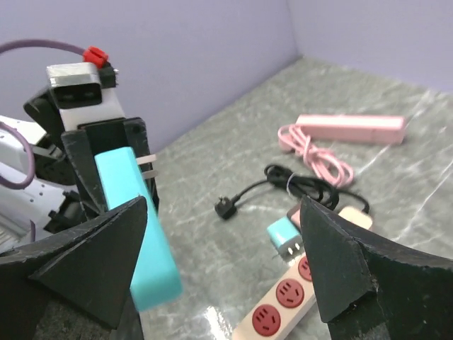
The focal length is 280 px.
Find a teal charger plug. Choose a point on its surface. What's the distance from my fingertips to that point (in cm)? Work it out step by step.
Where the fingertips would meet: at (221, 203), depth ≈ 14.9 cm
Teal charger plug: at (285, 237), depth ≈ 42.6 cm
Forward = object depth - fingertip depth = 42.6 - 14.9 = 27.7 cm
Right of the fingertips ≈ 8.8 cm
Down from the fingertips ≈ 8.7 cm
Straight-line distance = √(forward² + right² + down²) = √(27.7² + 8.8² + 8.7²) = 30.3 cm
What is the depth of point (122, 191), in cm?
21.4
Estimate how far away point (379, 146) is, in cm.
51.3
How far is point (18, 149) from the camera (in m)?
0.37
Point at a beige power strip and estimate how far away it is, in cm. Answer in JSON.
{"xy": [276, 315], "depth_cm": 34.9}
